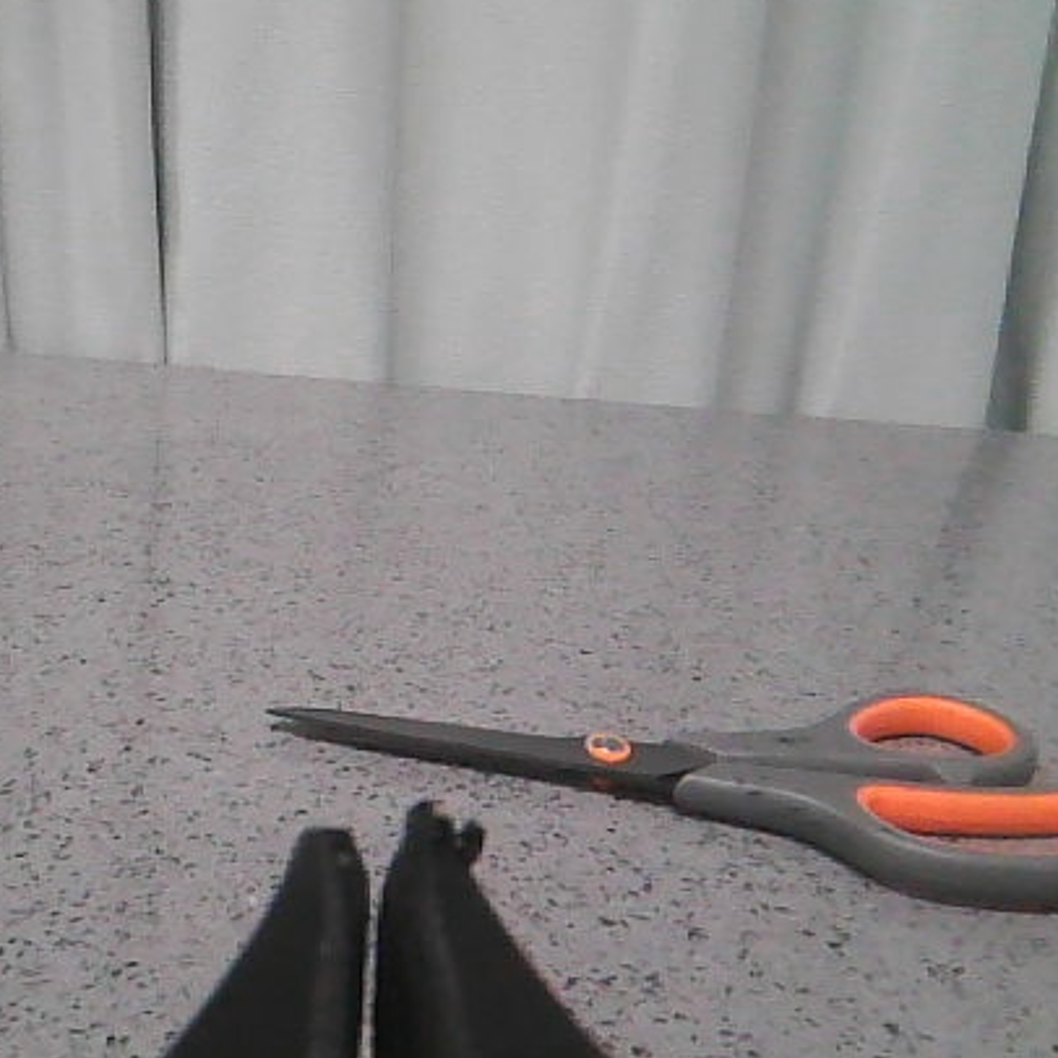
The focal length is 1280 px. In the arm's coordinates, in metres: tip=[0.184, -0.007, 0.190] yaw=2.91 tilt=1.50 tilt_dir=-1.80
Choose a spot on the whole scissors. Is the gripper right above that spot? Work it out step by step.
Whole scissors: pixel (770, 780)
Spot straight below the gripper: below the image
Gap right in the image ≈ 0.098 m
Gap up in the image ≈ 0.154 m
Image right, in the arm's axes = (cos(yaw), sin(yaw)) = (cos(2.91), sin(2.91)) = (-0.973, 0.230)
Image up, in the arm's axes = (-sin(yaw), cos(yaw)) = (-0.230, -0.973)
Move = gap right · image right + gap up · image up = 0.098 · (-0.973, 0.230) + 0.154 · (-0.230, -0.973) = (-0.131, -0.127) m
Target = tip + move = (0.184, -0.007) + (-0.131, -0.127) = (0.053, -0.134) m
Length of the move = √((-0.131)² + (-0.127)²) = 0.182 m
Lined up (within 0.02 m)? 0.182 ≥ 0.02, so no
